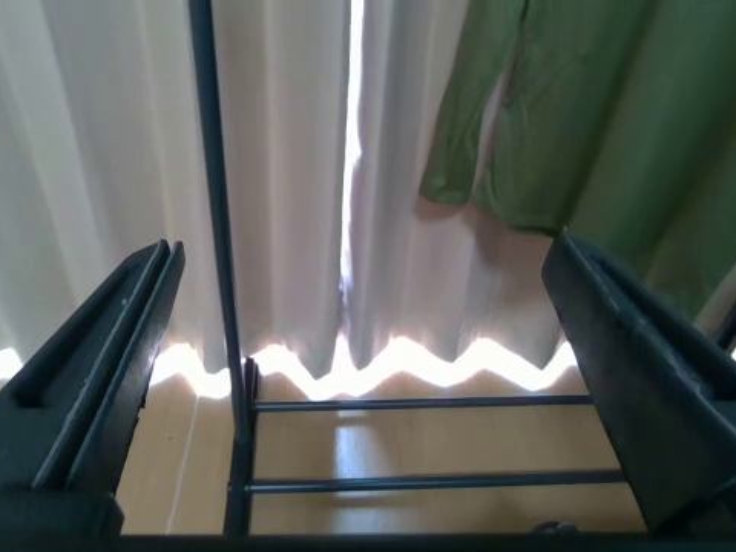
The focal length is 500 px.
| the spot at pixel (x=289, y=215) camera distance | 33 in |
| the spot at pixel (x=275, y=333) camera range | 40 in |
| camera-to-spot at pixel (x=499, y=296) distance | 38 in |
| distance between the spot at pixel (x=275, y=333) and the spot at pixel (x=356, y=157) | 17 in |
